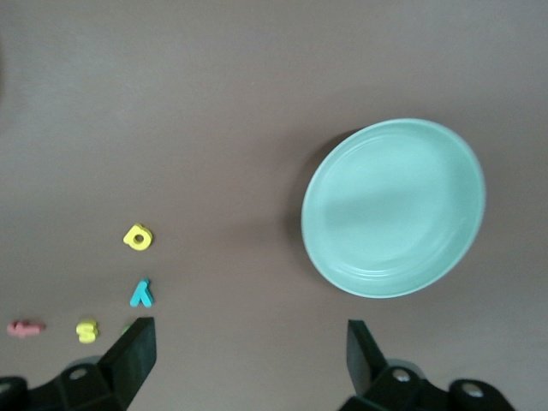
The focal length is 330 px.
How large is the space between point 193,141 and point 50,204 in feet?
0.532

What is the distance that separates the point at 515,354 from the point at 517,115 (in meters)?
0.329

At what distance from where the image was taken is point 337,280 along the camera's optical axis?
1.222 feet

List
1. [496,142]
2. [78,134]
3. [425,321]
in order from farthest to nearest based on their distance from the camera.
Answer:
[425,321]
[496,142]
[78,134]

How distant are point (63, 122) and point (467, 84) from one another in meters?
0.405

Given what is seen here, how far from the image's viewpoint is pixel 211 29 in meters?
0.303

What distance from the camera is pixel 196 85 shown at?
31.7 cm

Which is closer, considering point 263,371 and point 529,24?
point 529,24

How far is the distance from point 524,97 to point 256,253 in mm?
334

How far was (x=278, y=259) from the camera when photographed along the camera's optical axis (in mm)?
380

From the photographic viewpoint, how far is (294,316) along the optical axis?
406 mm

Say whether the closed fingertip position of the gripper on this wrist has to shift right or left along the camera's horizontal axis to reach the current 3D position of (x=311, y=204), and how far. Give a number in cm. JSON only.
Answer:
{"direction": "right", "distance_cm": 4.7}

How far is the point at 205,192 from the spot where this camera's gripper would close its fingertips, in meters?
0.210

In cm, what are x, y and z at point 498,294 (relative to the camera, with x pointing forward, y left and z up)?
(42.2, -28.6, -11.2)

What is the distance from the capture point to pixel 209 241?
36.7 centimetres

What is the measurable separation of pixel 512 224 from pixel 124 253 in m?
0.452

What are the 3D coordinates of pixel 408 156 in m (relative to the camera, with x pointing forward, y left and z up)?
(0.352, -0.140, 0.054)

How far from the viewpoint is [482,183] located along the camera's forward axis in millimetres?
346

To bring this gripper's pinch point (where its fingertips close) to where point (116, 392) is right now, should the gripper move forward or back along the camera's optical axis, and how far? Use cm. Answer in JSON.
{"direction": "back", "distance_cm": 5.0}

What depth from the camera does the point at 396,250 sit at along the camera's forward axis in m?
0.385

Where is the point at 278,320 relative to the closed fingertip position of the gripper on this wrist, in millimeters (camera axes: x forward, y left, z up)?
(242, -14, -80)

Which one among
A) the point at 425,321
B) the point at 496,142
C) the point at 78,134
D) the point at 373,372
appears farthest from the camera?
the point at 425,321

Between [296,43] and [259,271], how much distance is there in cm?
24.4

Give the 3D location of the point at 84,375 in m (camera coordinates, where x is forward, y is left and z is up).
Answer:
(0.105, 0.061, -0.054)

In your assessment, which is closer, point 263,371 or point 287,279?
point 287,279

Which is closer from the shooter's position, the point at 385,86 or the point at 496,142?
the point at 385,86

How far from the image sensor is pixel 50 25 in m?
0.291
